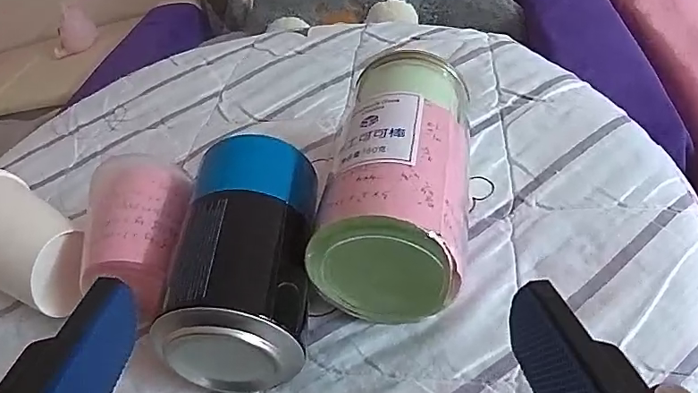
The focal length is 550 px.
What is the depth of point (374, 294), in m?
0.227
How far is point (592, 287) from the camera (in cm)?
22.1
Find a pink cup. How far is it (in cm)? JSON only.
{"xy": [139, 197], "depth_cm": 27.3}
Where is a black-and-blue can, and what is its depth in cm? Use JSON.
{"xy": [229, 330], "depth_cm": 19.6}
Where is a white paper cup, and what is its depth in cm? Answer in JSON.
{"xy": [5, 237], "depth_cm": 27.1}
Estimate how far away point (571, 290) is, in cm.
22.4
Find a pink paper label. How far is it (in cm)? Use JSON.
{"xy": [422, 189], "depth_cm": 22.0}
